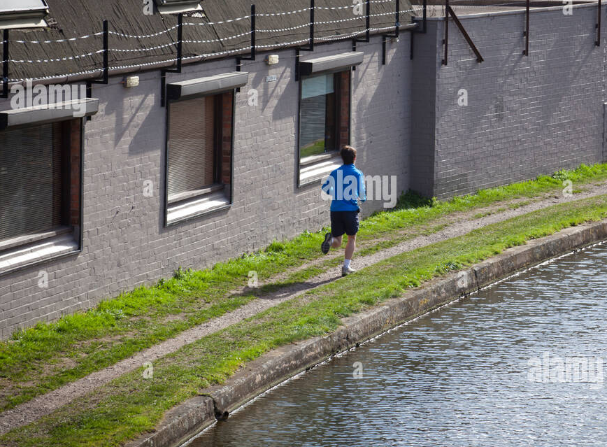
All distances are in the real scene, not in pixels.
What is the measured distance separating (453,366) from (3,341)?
4.26 meters

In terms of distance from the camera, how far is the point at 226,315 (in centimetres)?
1248

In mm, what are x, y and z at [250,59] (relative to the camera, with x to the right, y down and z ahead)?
(-648, -1987, 14434)

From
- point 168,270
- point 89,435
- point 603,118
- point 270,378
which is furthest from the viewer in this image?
point 603,118

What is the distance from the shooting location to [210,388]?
1001 centimetres

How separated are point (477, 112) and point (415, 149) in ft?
4.20

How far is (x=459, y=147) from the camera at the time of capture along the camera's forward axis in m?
18.5

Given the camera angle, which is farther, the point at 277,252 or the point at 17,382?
the point at 277,252

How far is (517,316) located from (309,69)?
14.6ft

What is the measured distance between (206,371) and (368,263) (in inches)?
186

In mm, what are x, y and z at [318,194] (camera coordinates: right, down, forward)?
(206, -402, 16226)

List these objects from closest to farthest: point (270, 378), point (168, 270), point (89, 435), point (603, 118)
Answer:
point (89, 435)
point (270, 378)
point (168, 270)
point (603, 118)

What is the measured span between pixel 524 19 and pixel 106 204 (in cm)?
929

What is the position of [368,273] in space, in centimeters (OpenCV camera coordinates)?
(77, 60, 1404)

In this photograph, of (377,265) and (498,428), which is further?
(377,265)

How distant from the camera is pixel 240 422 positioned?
9.85 m

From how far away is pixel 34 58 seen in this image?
11537 mm

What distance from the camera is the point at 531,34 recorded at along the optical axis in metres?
19.3

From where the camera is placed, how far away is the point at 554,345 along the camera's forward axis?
11.9 m

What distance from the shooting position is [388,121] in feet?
57.7

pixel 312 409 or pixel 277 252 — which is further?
pixel 277 252

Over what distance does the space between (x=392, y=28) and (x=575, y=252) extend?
4204 millimetres

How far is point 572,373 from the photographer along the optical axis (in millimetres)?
11006
